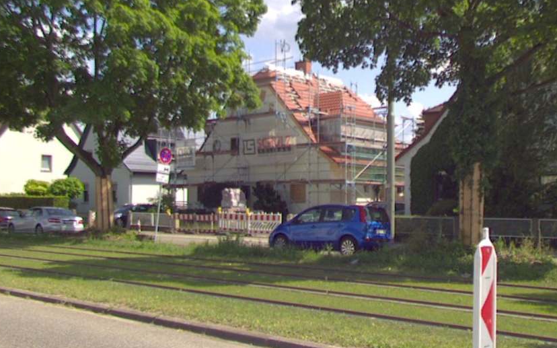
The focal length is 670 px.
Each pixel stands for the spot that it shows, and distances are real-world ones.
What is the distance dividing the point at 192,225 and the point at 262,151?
6432 mm

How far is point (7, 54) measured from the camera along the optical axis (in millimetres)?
25598

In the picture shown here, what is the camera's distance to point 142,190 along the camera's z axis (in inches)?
2024

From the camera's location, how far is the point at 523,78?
23645 millimetres

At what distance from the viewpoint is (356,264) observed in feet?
53.2

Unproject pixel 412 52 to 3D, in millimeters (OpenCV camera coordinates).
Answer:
(3773, -3284, 18618)

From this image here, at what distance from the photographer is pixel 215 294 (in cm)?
1165

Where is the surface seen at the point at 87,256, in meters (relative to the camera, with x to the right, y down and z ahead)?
(-5.73, 2.44, 20.57)

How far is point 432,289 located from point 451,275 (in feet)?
8.01

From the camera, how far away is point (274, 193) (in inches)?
1526

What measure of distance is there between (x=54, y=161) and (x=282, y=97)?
33.9m

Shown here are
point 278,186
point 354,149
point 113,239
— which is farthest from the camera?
point 278,186

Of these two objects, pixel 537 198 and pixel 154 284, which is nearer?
pixel 154 284

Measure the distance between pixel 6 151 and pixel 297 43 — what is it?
1993 inches

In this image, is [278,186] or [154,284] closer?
[154,284]

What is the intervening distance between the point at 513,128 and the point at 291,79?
22.7m

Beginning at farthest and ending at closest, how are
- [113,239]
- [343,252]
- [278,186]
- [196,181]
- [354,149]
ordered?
[196,181] → [278,186] → [354,149] → [113,239] → [343,252]

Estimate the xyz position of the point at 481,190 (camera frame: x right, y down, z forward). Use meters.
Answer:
(5.02, 0.40, 16.25)

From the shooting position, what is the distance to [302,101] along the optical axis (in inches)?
1469

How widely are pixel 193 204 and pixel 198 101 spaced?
13.3m

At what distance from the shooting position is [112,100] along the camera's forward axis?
2441 centimetres

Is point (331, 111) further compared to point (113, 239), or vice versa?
point (331, 111)

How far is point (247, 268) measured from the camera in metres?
16.4
